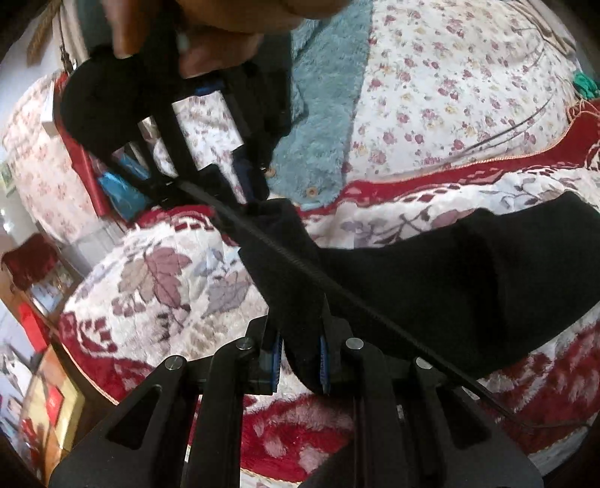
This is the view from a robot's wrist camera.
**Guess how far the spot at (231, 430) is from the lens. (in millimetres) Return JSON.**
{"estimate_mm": 44}

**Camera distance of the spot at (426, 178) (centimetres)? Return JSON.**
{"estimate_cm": 38.4}

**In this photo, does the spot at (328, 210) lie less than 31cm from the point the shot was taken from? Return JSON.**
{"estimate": false}

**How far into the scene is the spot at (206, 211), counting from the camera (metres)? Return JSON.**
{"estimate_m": 0.502}

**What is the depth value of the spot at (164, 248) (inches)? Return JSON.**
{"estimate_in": 15.8}

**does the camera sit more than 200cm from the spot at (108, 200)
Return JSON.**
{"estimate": false}

